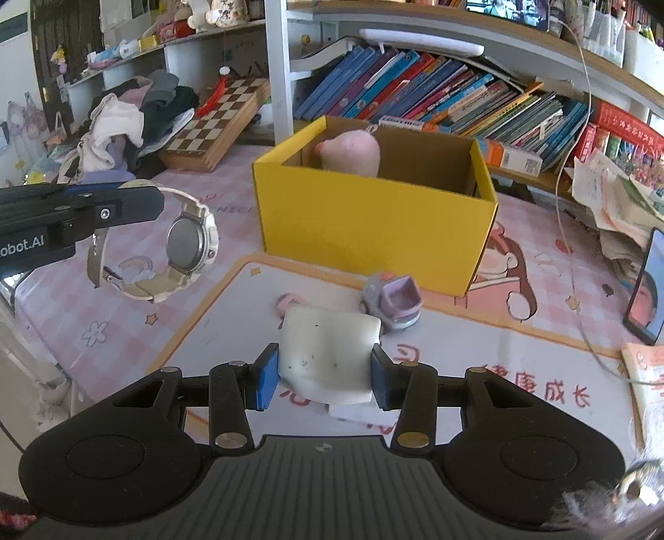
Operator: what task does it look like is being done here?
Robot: picking up items to put in a box
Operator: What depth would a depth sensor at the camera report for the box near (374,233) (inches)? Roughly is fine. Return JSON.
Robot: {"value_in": 12}
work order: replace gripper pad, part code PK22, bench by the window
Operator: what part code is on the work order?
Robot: the part code is PK22.
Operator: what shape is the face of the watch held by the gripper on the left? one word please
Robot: round
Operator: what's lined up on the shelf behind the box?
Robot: a row of books
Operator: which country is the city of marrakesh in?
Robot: marrakesh is in morocco.
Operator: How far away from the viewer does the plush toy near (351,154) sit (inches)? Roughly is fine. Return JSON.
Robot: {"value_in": 15}
